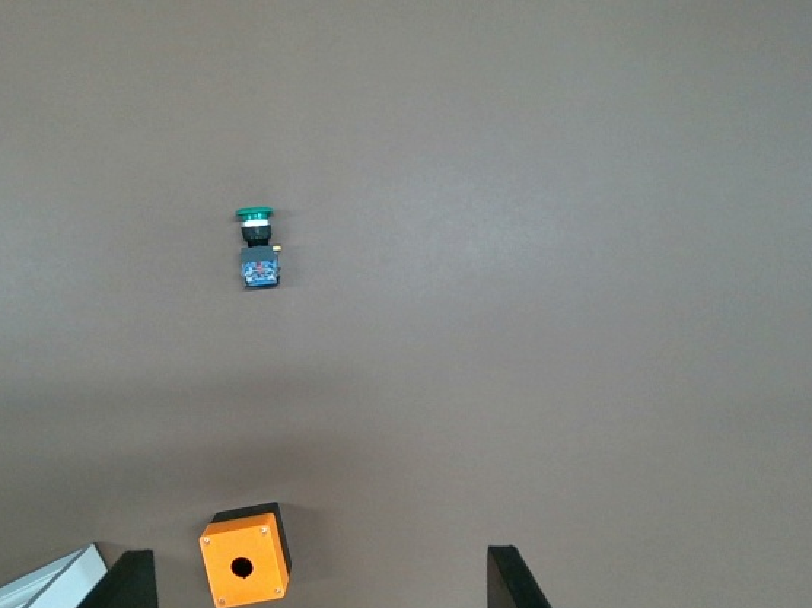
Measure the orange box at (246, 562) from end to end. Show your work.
True size ≈ 9.5 cm
Edges: (236, 511), (254, 602)
Apparent size = sqrt((254 - 236)^2 + (602 - 511)^2) = 93 px
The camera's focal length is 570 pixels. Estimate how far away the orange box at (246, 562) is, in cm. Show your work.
Depth = focal length * true size / apparent size = 570 * 9.5 / 93 = 58.2 cm
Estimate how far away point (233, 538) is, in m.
0.557
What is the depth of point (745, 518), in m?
0.617
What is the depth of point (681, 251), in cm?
58.6
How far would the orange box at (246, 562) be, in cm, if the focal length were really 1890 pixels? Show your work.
Depth = focal length * true size / apparent size = 1890 * 9.5 / 93 = 193.1 cm
